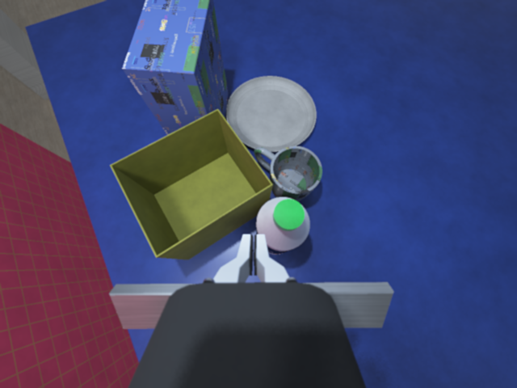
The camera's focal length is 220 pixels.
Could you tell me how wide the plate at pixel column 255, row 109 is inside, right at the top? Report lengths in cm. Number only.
16.6
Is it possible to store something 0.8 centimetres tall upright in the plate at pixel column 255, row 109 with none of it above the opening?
Yep.
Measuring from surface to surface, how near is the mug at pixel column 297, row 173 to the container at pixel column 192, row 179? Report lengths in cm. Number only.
1.7
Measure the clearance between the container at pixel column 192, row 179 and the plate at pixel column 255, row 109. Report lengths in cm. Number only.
2.6
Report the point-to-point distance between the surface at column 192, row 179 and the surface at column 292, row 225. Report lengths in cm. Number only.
23.6
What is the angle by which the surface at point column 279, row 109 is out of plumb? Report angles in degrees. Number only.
90
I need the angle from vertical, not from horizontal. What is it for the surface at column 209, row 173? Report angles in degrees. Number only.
90
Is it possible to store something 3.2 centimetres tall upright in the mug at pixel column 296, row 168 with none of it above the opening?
Yep.
